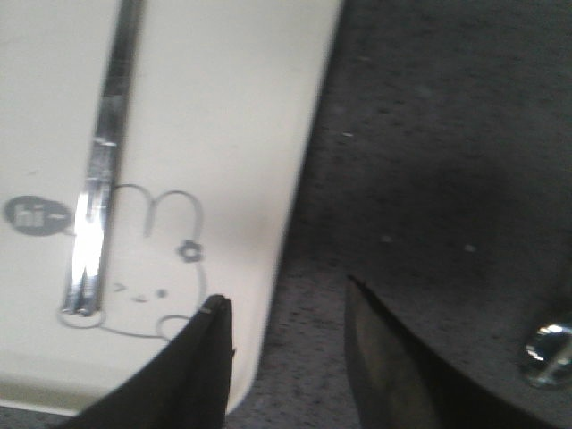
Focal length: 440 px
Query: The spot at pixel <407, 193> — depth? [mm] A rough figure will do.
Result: About 204 mm.
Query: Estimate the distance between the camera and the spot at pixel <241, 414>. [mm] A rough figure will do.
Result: About 216 mm.
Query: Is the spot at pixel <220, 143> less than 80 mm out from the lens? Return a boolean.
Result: False
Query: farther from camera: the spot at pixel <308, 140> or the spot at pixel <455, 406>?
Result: The spot at pixel <308, 140>.
